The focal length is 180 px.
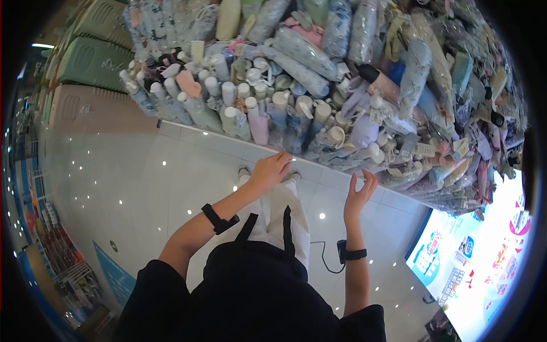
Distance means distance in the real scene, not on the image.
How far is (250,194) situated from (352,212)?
258mm

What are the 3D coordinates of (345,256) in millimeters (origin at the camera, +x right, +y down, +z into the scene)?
(207, 230, 405)

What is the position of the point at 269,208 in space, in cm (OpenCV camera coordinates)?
(0.2, 23.0, 107.9)

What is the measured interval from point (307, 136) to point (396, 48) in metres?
0.392

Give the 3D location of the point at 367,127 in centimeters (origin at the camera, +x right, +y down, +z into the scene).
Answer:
(22.5, -10.1, 34.6)

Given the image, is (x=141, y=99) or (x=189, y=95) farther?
(x=141, y=99)

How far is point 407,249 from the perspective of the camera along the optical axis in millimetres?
1398

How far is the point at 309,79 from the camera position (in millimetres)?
346

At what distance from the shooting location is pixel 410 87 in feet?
0.814

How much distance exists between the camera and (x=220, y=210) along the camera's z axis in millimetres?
371

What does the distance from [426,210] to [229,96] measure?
77.81 inches

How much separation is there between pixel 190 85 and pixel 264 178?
32.7 centimetres

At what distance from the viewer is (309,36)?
304mm

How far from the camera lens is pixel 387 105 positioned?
0.314m

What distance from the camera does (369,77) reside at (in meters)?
0.303

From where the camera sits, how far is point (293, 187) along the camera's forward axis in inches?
49.94

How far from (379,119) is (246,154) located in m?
1.119

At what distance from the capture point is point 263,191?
38.8 cm

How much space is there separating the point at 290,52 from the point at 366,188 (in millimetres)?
364
